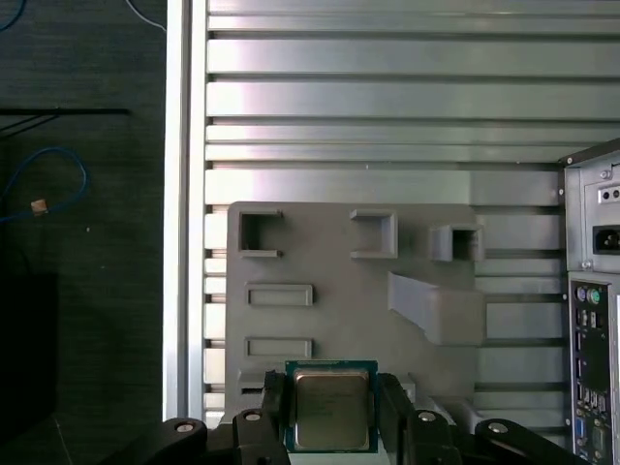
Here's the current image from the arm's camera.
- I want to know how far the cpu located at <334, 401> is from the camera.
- ~5.8 inches
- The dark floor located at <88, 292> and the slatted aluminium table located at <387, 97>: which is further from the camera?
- The dark floor
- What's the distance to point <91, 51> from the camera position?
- ~47.5 inches
